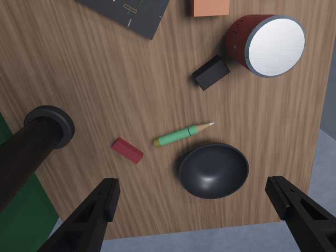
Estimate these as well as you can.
Query: How far into the scene is the bowl at pixel (214,170), counting from the camera?
A. 931mm
B. 483mm
Result: B
Query: Please compare the can at pixel (266,43) and the surface at (103,158) and say which is nearer to the camera.
A. the surface at (103,158)
B. the can at pixel (266,43)
Result: B
Query: Using depth, how far is the can at pixel (266,43) from the marker at pixel (180,134)?
A. 115mm
B. 222mm
C. 60mm
D. 428mm
Result: B
Query: From the camera's point of view, which is nearer: the block at pixel (210,72) or the surface at (136,217)?
A. the surface at (136,217)
B. the block at pixel (210,72)
Result: B
Query: Note to self: check how much farther the surface at (259,210) is from the camera than the marker at pixel (180,134).
A. 557mm
B. 120mm
C. 259mm
Result: B
Query: The surface at (134,212) and the surface at (294,15): which is further from the camera?
A. the surface at (294,15)
B. the surface at (134,212)
Result: B
Query: How far does the block at pixel (210,72) sit from the bowl at pixel (214,170)?
A. 852mm
B. 444mm
C. 232mm
Result: C
Query: What's the distance from my viewpoint to the surface at (244,6)?
A. 339mm
B. 71mm
C. 155mm
D. 33mm
Result: A
